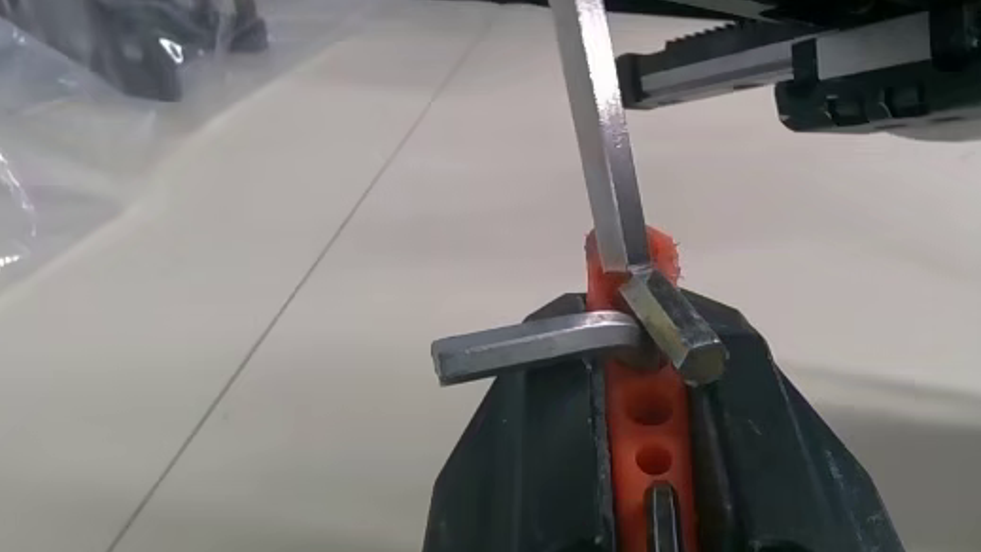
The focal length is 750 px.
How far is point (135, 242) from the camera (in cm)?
34.0
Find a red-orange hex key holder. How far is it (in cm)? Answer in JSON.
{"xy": [630, 422], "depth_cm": 7.2}
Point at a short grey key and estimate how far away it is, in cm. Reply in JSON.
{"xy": [513, 354], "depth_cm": 7.2}
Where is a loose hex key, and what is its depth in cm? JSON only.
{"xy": [590, 120], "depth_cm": 7.5}
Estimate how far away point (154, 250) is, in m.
0.335
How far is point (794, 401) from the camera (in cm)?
7.0
